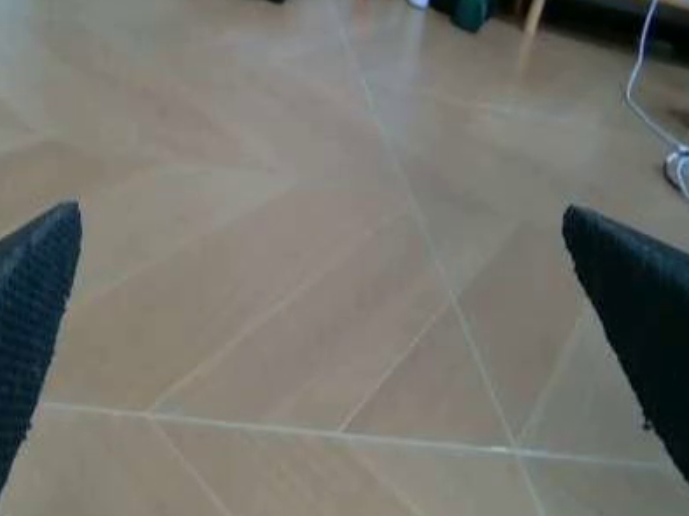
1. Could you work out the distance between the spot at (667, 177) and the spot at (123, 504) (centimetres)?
About 133 cm.
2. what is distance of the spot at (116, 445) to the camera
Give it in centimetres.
About 53 cm.
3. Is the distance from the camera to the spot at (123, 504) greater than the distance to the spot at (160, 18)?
Nope.
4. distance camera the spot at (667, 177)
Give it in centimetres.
About 140 cm.
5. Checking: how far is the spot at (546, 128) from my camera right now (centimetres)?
About 141 cm.
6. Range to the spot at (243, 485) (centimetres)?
About 55 cm.
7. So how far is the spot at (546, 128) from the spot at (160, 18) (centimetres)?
About 94 cm.
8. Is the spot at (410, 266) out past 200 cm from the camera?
Nope.
